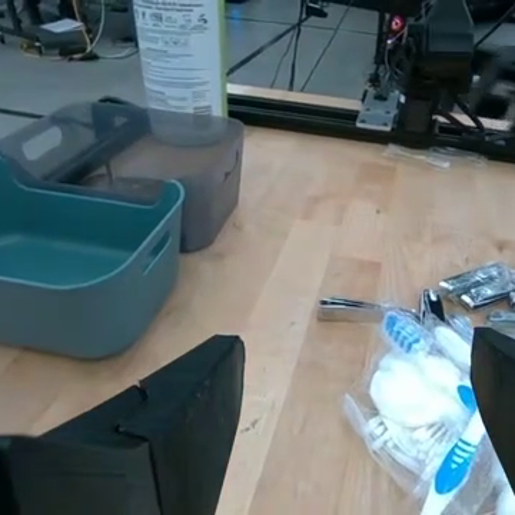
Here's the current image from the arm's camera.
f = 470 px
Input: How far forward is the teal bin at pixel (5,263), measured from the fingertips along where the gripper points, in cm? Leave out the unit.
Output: 26.8
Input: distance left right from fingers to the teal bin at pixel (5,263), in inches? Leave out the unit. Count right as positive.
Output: -10.7
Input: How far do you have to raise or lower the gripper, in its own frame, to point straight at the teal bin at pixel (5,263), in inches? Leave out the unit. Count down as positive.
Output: 3.1
